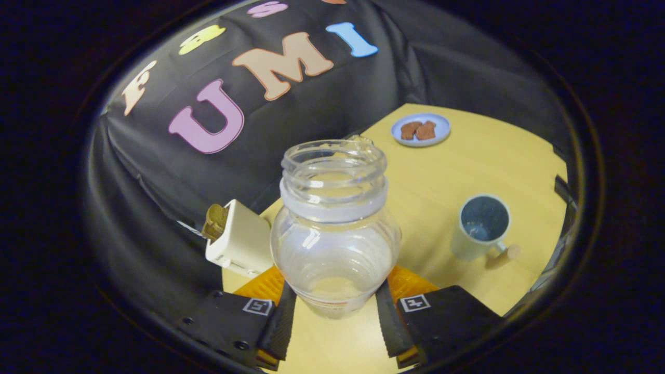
<question>From the camera's point of view, which is nearer: the spot at (459, 142) or the spot at (425, 215)?
A. the spot at (459, 142) B. the spot at (425, 215)</question>
<answer>B. the spot at (425, 215)</answer>
<question>Estimate depth: the spot at (261, 127).
A. 37 centimeters B. 24 centimeters C. 57 centimeters</question>
<answer>C. 57 centimeters</answer>
<question>How far from the spot at (275, 75) is the spot at (405, 245)?
A. 136 centimeters B. 73 centimeters</question>
<answer>B. 73 centimeters</answer>
